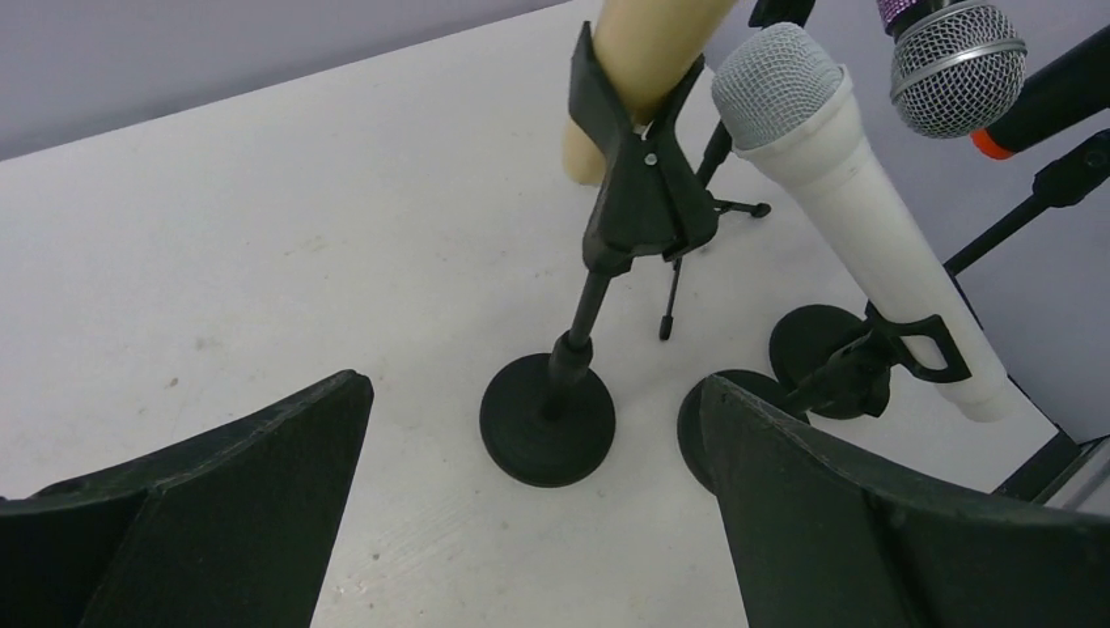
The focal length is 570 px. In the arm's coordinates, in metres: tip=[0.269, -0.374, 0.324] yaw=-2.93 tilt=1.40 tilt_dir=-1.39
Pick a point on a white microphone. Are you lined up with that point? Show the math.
White microphone: pixel (784, 98)
Where the gripper would land if lowered straight down: (481, 545)
Gap right in the picture ≈ 0.089 m
Gap up in the picture ≈ 0.116 m
Picture right, in the arm's axes = (cos(yaw), sin(yaw)) = (cos(-2.93), sin(-2.93)) = (-0.978, -0.210)
Picture up, in the arm's axes = (-sin(yaw), cos(yaw)) = (0.210, -0.978)
Move = gap right · picture right + gap up · picture up = 0.089 · (-0.978, -0.210) + 0.116 · (0.210, -0.978) = (-0.063, -0.132) m
Target = tip + move = (0.269, -0.374) + (-0.063, -0.132) = (0.206, -0.506) m
Distance to move = √((-0.063)² + (-0.132)²) = 0.146 m
Lined up (within 0.02 m)? 0.146 ≥ 0.02, so no
